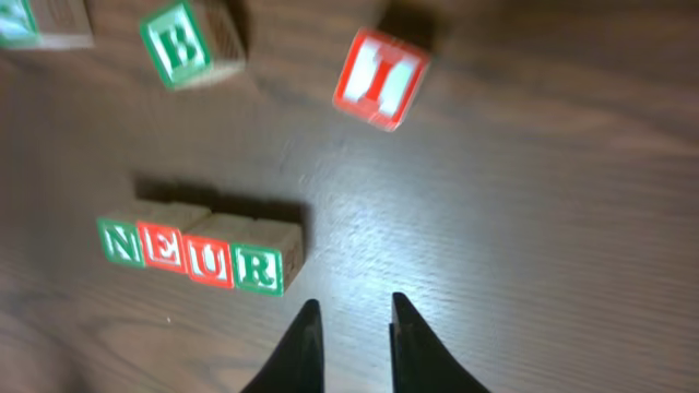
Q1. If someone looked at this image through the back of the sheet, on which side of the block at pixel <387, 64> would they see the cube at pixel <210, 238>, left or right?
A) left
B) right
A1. B

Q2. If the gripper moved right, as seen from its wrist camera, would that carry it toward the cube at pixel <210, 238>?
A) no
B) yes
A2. A

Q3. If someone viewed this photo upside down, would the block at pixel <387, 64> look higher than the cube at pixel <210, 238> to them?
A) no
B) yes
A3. A

